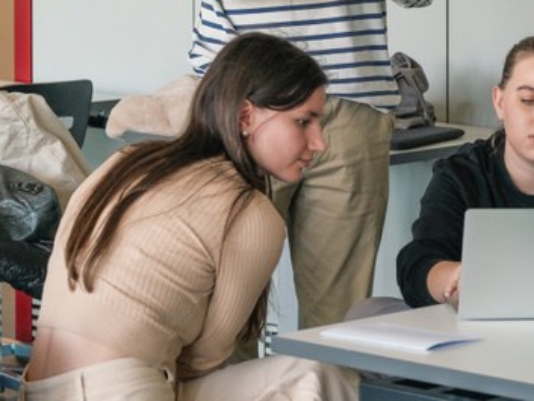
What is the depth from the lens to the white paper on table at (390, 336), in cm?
274.6
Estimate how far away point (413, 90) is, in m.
5.265
